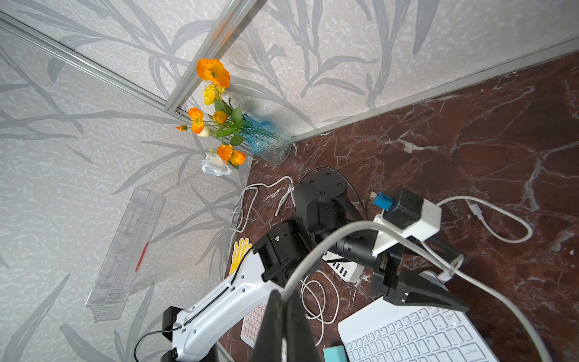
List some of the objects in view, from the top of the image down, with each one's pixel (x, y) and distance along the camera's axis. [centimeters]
- orange flower: [212, 70]; 43.5 cm
- orange flower: [219, 116]; 57.5 cm
- orange flower: [197, 116]; 49.2 cm
- blue glass vase: [271, 144]; 71.1 cm
- orange flower: [225, 152]; 51.3 cm
- orange flower: [237, 158]; 53.6 cm
- white flower: [213, 164]; 52.2 cm
- white charging cable: [240, 227]; 86.0 cm
- white keyboard: [381, 331]; 36.3 cm

